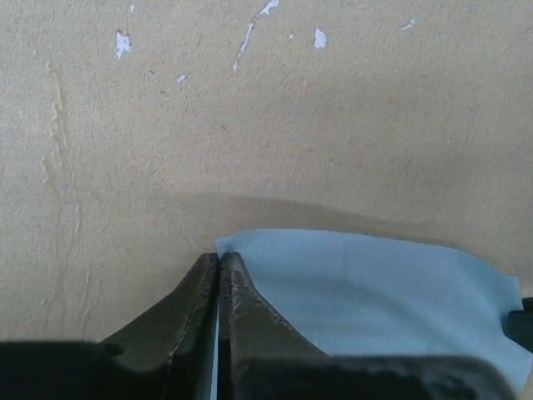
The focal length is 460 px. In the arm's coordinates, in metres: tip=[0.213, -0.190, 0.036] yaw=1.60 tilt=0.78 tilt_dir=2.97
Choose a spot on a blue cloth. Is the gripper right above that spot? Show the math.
Blue cloth: at (369, 288)
Going straight down, the gripper lands at: (210, 248)
Error right in the image: about 0.060 m
Error up in the image: about -0.016 m
Image right, in the arm's axes = (cos(yaw), sin(yaw)) = (cos(1.60), sin(1.60)) = (-0.029, 1.000)
Image up, in the arm's axes = (-sin(yaw), cos(yaw)) = (-1.000, -0.029)
Move = error right * image right + error up * image up = 0.060 * (-0.029, 1.000) + (-0.016) * (-1.000, -0.029) = (0.014, 0.060) m
Target = tip + move = (0.213, -0.190) + (0.014, 0.060) = (0.227, -0.130) m
Distance to move = sqrt(0.014^2 + 0.060^2) = 0.062 m
Lined up (within 0.02 m)? 0.062 >= 0.02, so no
